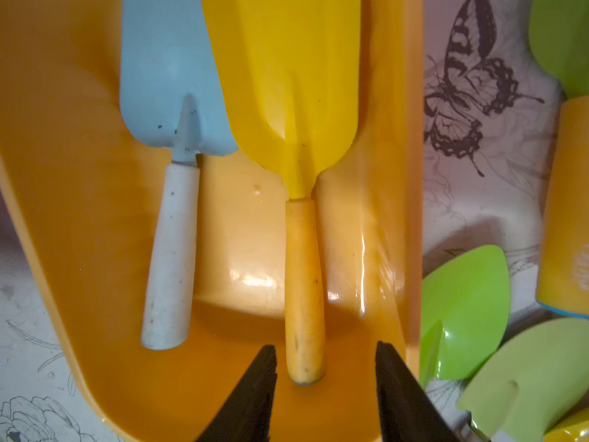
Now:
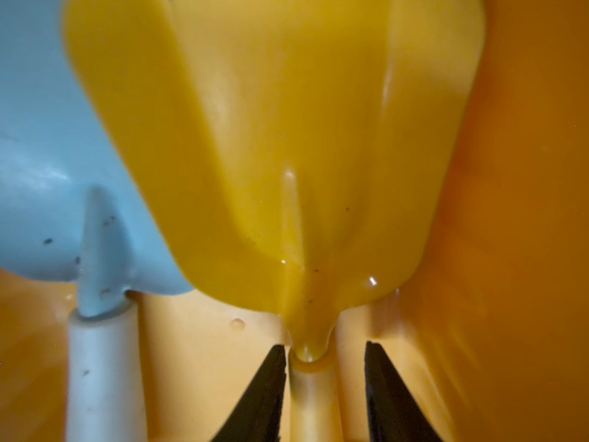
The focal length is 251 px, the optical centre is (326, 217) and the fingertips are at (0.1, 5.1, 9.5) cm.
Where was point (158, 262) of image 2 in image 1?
[215, 137]
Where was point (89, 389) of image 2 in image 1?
[172, 204]
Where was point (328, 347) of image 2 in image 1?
[311, 193]
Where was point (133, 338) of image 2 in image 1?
[196, 185]
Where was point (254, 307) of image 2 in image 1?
[266, 167]
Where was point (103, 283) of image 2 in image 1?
[187, 144]
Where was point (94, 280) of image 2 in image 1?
[183, 141]
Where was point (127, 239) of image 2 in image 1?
[200, 126]
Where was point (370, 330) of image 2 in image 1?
[342, 198]
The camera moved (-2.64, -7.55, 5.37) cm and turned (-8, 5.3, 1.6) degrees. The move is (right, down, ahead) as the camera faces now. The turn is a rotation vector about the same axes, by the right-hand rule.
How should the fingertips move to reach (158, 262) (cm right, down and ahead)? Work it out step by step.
Same point in image 1: (215, 137)
Lens distortion: small
Without the rotation = (215, 137) rotated by (8, -5.3, -1.6) degrees = (175, 95)
Parallax in y = 95 - 262 = -167 px
Pixels from centre = 95 - 217 = -122 px
Depth = (focal length * move down - pixels from centre * move ahead) / parallax = (251 * (-7.55) - (-122) * 5.37) / (-167) = (-1895.05 - (-655.14)) / (-167) = -1239.91 / (-167) = 7.4 cm
Right of the camera = (x - centre x) * depth / focal length = (158 - 326) * 7.4 / 251 = -5.0 cm
Down from the camera = (y - centre y) * depth / focal length = (262 - 217) * 7.4 / 251 = 1.3 cm
Offset = (right, down, depth) - fingertips = (-5.0, 1.3, 7.4) - (0.1, 5.1, 9.5) = (-5.1, -3.8, -2.1) cm
Would the fingertips close on that exact spot? no
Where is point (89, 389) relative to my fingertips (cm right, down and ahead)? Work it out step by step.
Same point in image 1: (172, 204)
Lens distortion: small
Without the rotation = (172, 204) rotated by (8, -5.3, -1.6) degrees = (134, 171)
Parallax in y = 171 - 389 = -218 px
Pixels from centre = 171 - 217 = -46 px
Depth = (focal length * move down - pixels from centre * move ahead) / parallax = (251 * (-7.55) - (-46) * 5.37) / (-218) = (-1895.05 - (-247.02)) / (-218) = -1648.03 / (-218) = 7.6 cm
Right of the camera: about -7.2 cm
Down from the camera: about 4.9 cm
Offset = (right, down, depth) - fingertips = (-7.2, 4.9, 7.6) - (0.1, 5.1, 9.5) = (-7.3, -0.2, -1.9) cm
Would the fingertips close on that exact spot? no
